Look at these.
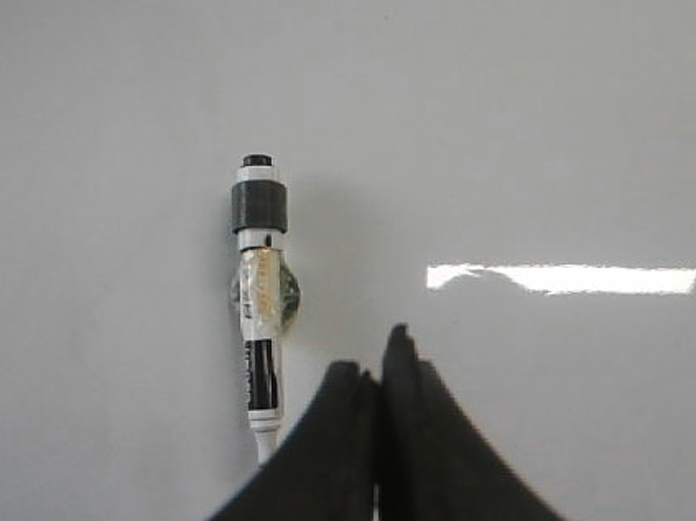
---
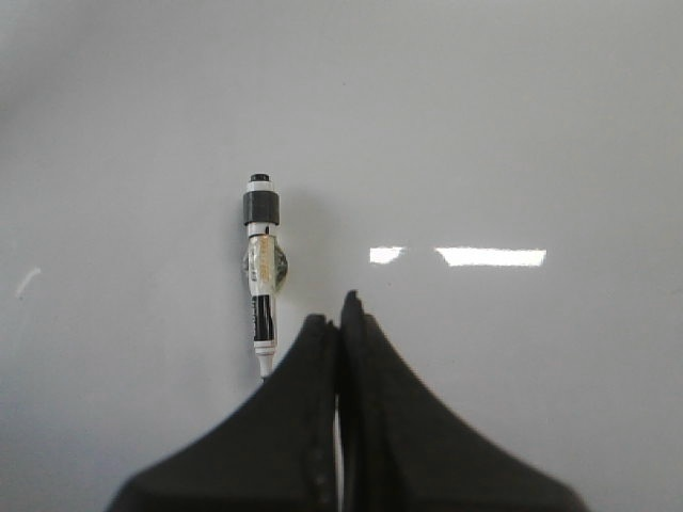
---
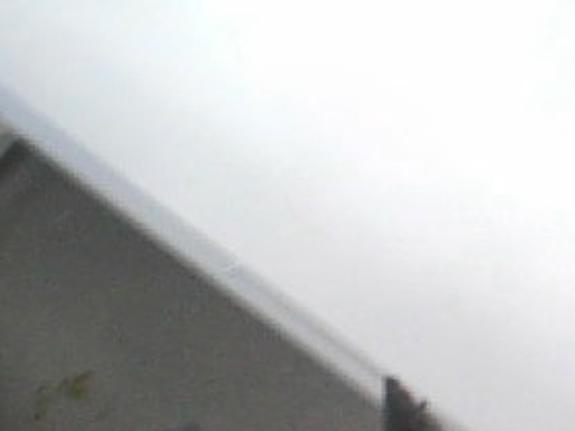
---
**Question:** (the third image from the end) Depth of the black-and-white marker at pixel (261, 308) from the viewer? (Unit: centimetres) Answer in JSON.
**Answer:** {"estimate_cm": 34.7}

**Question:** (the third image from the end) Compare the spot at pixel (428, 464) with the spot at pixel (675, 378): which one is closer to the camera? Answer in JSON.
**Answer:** {"estimate": "spot at pixel (428, 464)"}

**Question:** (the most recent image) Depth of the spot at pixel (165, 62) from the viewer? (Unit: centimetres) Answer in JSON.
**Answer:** {"estimate_cm": 43.5}

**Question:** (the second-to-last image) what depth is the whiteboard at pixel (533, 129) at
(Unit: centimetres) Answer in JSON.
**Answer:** {"estimate_cm": 38.9}

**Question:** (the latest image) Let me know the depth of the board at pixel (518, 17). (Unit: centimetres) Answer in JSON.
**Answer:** {"estimate_cm": 32.3}

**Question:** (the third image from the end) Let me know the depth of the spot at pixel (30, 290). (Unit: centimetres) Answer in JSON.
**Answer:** {"estimate_cm": 37.8}

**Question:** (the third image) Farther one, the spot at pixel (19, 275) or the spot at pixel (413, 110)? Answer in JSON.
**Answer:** {"estimate": "spot at pixel (19, 275)"}

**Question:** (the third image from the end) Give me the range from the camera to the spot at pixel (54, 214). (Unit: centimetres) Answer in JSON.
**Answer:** {"estimate_cm": 38.5}

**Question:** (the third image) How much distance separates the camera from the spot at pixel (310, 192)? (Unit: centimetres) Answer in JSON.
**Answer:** {"estimate_cm": 41.9}

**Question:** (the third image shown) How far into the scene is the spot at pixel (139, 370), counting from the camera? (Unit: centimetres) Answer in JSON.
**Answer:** {"estimate_cm": 116.2}

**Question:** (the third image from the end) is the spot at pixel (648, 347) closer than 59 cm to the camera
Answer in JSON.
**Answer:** {"estimate": true}

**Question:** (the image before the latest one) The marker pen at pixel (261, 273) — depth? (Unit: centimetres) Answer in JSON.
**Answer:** {"estimate_cm": 34.4}

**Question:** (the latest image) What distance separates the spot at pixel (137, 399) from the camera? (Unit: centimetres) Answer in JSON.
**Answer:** {"estimate_cm": 114.9}

